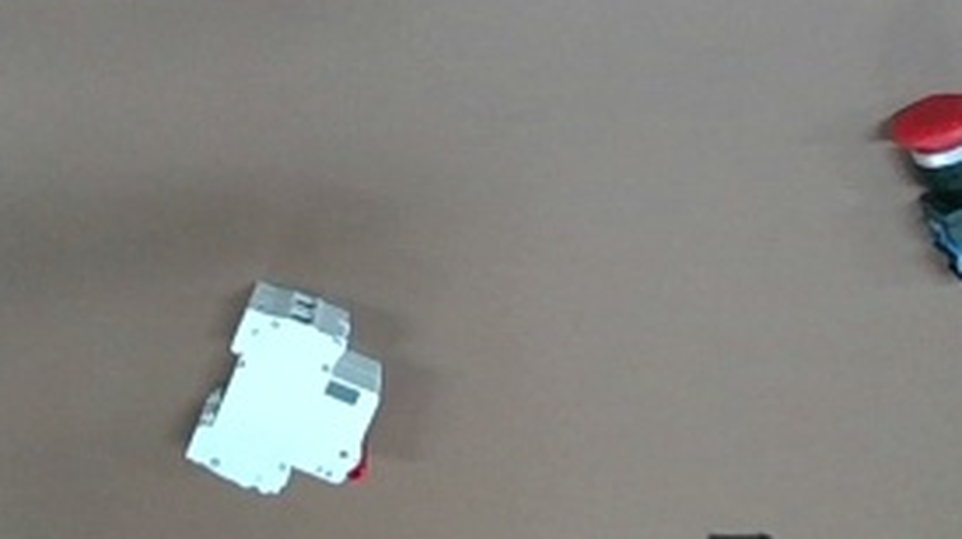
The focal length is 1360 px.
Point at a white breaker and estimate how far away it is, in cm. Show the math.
Location: (299, 400)
Opposite edges: (259, 489), (337, 306)
Size in the image = sqrt((337 - 259)**2 + (489 - 306)**2) = 199 px
Physical size ~ 8.4 cm
Distance from the camera = focal length * physical size / size in the image = 1360 * 8.4 / 199 = 57.4 cm
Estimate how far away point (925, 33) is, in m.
0.565
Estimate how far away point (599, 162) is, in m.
0.579
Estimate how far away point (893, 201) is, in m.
0.579
